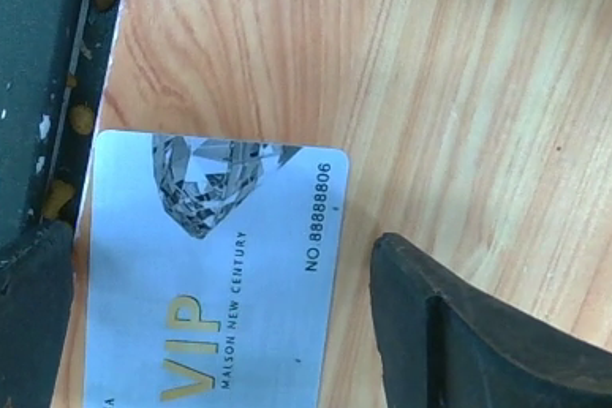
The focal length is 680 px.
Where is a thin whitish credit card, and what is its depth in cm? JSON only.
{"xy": [214, 211], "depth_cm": 14.7}
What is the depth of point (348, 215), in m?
0.15
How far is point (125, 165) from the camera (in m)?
0.14
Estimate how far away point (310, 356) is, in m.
0.16
